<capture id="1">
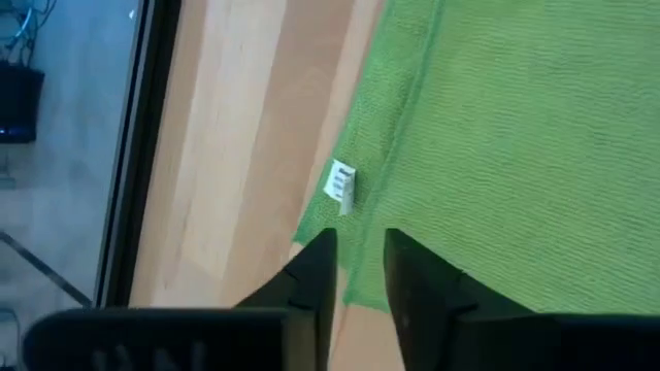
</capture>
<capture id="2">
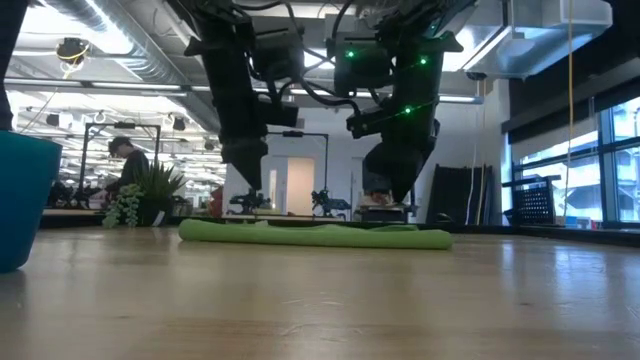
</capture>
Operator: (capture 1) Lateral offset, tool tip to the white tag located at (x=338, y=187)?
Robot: left 0.7 cm
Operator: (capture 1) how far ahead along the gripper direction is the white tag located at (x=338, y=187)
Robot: ~8.5 cm
